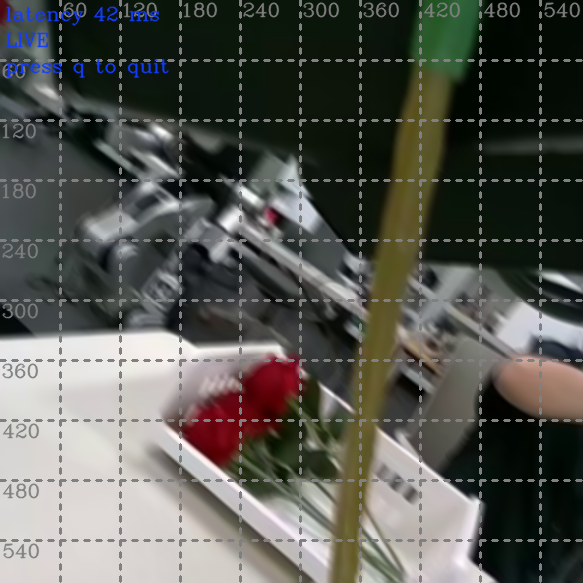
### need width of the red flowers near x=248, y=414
My estimate is 6.6 cm.

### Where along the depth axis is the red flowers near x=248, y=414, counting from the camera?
75.0 cm from the camera.

